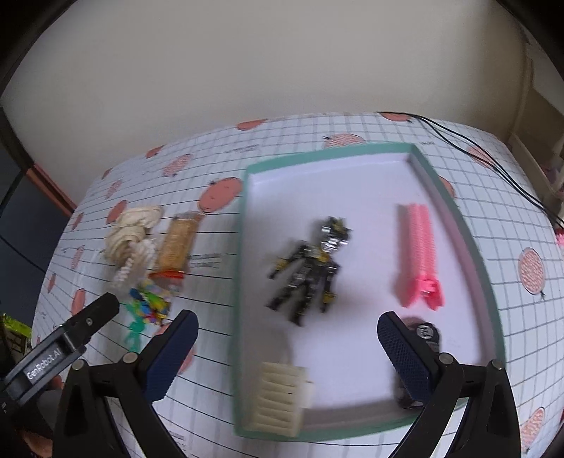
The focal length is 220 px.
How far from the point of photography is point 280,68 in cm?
33.0

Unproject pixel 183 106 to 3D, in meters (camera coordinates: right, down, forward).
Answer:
(-0.261, -0.360, 0.417)

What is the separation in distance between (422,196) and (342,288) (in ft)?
0.512

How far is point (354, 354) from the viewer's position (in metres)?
0.161

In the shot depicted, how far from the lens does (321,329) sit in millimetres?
178

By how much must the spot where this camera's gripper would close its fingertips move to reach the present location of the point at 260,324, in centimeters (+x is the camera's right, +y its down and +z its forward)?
(-2.5, 3.4, 6.3)

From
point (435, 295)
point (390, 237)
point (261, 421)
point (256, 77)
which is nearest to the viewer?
point (261, 421)

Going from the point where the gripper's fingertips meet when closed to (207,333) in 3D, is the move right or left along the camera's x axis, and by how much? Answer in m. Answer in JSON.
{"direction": "left", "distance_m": 0.081}

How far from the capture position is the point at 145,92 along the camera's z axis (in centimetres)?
37.2

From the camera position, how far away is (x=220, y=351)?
0.616ft

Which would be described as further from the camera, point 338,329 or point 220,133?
point 220,133

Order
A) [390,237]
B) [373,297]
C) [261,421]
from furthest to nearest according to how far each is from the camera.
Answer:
1. [390,237]
2. [373,297]
3. [261,421]

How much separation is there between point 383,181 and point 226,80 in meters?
0.401

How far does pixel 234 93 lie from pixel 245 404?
54.9cm

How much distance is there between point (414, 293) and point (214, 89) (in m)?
0.534

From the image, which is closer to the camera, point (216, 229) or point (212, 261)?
point (212, 261)

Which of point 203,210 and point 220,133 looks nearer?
point 203,210

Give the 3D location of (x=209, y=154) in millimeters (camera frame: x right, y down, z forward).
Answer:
(-147, -182, 372)

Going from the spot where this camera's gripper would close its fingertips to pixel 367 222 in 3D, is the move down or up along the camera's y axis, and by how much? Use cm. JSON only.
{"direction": "up", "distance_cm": 6.5}

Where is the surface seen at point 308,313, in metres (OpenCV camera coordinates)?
(0.020, 0.057, 0.187)

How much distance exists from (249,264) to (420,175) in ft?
0.796

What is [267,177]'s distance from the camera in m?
0.280

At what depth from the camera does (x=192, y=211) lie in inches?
11.68

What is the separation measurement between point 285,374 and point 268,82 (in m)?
0.498

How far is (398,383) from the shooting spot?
0.138m

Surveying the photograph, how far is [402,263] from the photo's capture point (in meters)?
0.189

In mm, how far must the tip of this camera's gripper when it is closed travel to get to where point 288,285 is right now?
45
